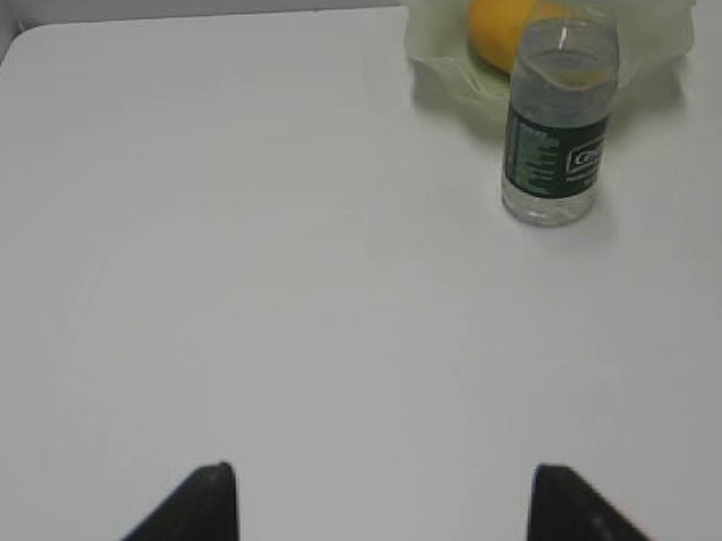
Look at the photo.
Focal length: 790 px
In the picture from the camera on the wrist, what's the up/down difference between the bottle seen at 567,58 and the gripper's direction line? Use a full sentence.

Viewed through the wrist-mounted camera, the bottle seen at 567,58 is displaced vertically from the gripper's boresight by 47 mm up.

Would the gripper still be short of the bottle seen at 567,58 after advancing 700 mm in the direction it points?

no

You're trying to reach the bottle seen at 567,58. Move left or right? Use a full sentence.

To grasp the bottle seen at 567,58, the jaws have to slide right.

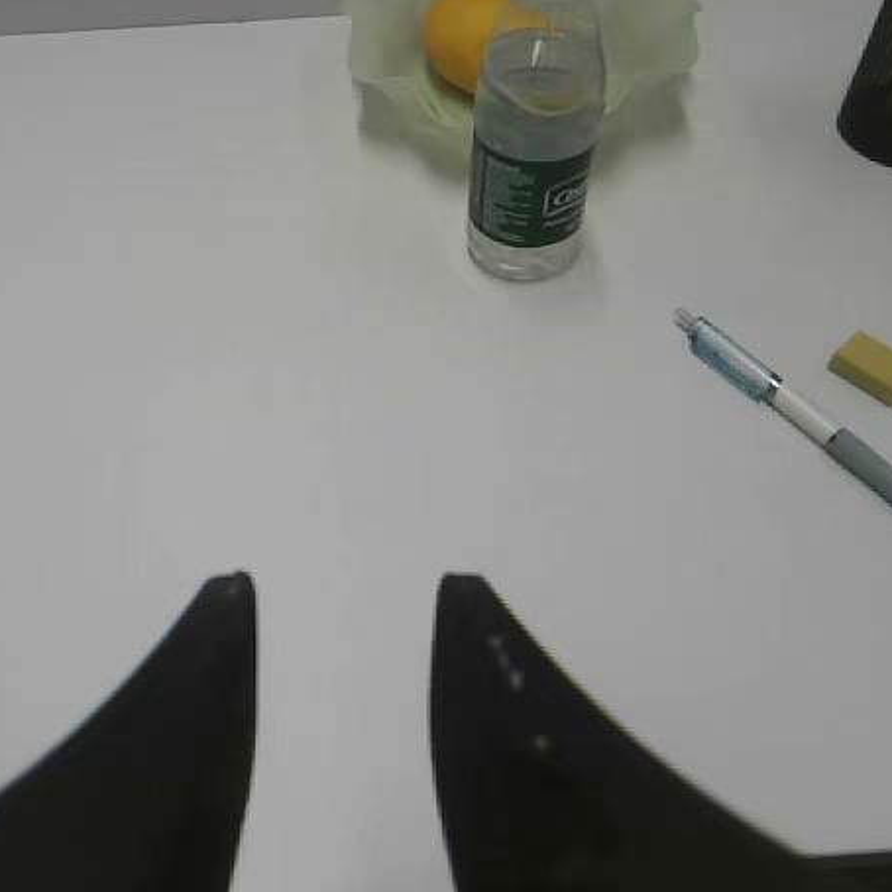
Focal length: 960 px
In the picture from the camera on the wrist, what's the up/down difference between the bottle seen at 541,91 and the gripper's direction line? Use a full sentence.

Viewed through the wrist-mounted camera, the bottle seen at 541,91 is displaced vertically from the gripper's boresight by 41 mm up.

Would the gripper still be short of the small yellow eraser block seen at 867,362 after advancing 800 mm in the direction it points?

no

You're trying to reach the small yellow eraser block seen at 867,362. Move left or right? Use a full sentence.

To grasp the small yellow eraser block seen at 867,362, the jaws have to slide right.

